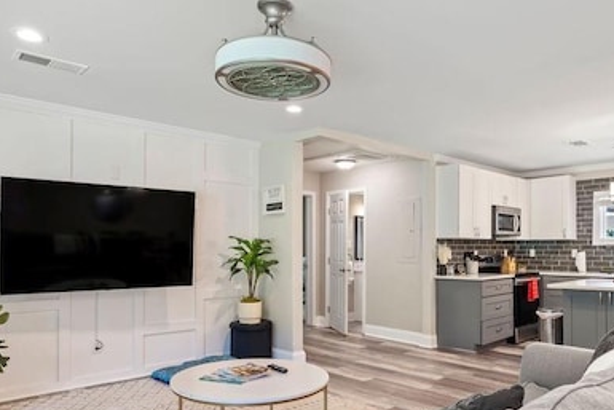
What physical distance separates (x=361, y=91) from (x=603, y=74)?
1.64m

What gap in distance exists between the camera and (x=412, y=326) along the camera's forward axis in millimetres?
6162

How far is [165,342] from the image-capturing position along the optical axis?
4.72m

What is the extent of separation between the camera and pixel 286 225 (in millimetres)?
5104

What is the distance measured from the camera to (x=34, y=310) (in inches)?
157

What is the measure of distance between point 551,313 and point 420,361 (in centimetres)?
142

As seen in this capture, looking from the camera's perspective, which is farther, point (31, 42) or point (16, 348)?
point (16, 348)

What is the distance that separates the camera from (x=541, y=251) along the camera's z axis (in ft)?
23.9

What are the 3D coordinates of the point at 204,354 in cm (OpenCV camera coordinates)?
(-104, 153, 498)

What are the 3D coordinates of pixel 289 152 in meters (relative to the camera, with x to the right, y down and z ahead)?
(-0.18, -0.53, 5.15)

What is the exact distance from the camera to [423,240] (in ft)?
20.2

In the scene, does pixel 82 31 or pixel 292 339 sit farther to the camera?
pixel 292 339

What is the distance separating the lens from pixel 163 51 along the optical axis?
3055 millimetres

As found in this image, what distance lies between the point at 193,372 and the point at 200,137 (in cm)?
272

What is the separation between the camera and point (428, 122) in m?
4.66

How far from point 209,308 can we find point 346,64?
116 inches

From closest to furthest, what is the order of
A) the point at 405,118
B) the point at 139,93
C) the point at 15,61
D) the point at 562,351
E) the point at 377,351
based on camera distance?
the point at 562,351
the point at 15,61
the point at 139,93
the point at 405,118
the point at 377,351

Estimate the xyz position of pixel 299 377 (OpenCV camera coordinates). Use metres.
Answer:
(-0.05, 1.01, 2.83)

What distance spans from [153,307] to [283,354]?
4.59 ft

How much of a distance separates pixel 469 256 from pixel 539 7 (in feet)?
15.5

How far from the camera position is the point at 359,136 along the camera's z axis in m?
5.22

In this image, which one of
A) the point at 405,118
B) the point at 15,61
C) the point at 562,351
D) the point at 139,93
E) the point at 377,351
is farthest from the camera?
the point at 377,351
